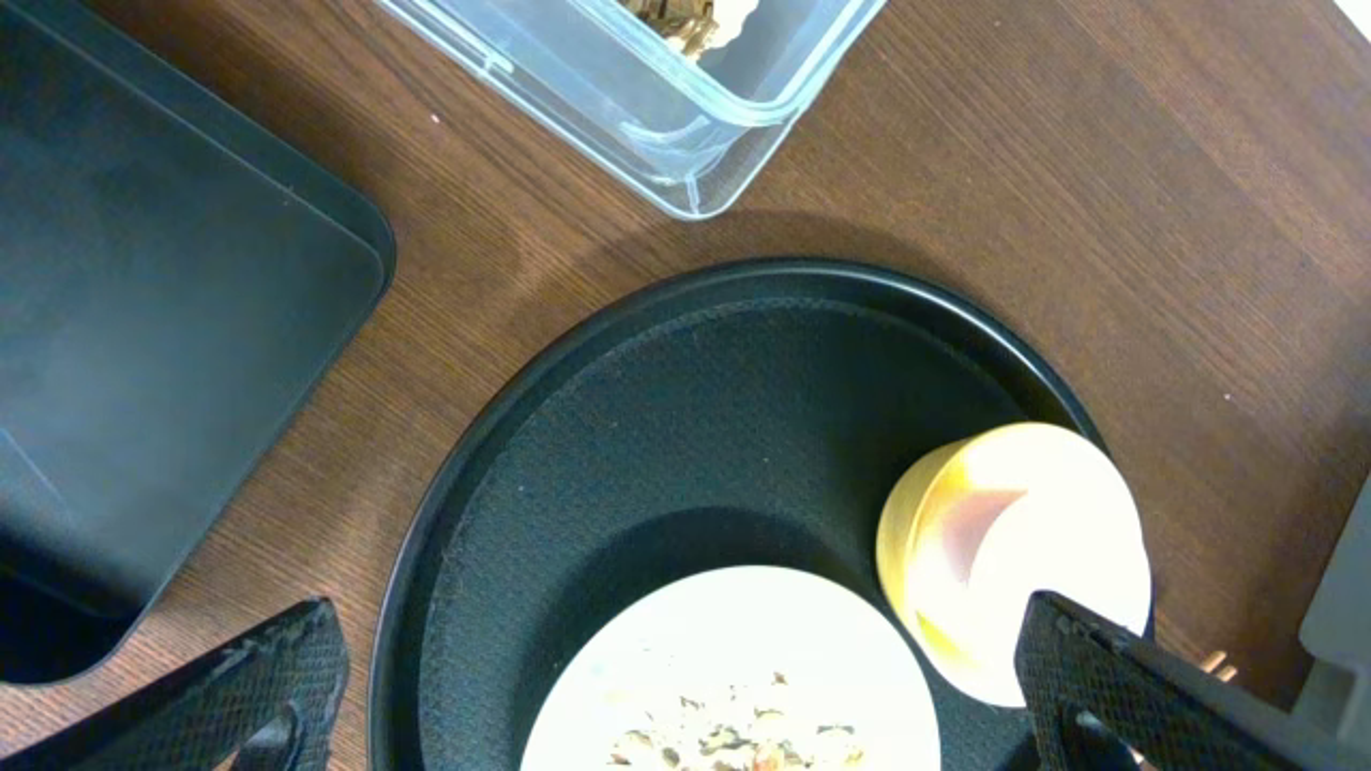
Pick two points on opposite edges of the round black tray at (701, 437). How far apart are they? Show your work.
True size ≈ 30.1 cm
Edges: (383, 611), (1022, 345)
Size in the image = √((1022 - 383)² + (611 - 345)²) = 692 px
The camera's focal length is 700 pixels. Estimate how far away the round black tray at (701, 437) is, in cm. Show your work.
Depth = focal length · true size / size in the image = 700 · 30.1 / 692 = 30.4 cm
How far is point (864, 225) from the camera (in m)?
0.337
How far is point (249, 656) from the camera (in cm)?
7.5
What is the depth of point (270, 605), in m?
0.265
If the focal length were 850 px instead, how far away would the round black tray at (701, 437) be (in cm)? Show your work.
Depth = focal length · true size / size in the image = 850 · 30.1 / 692 = 37.0 cm
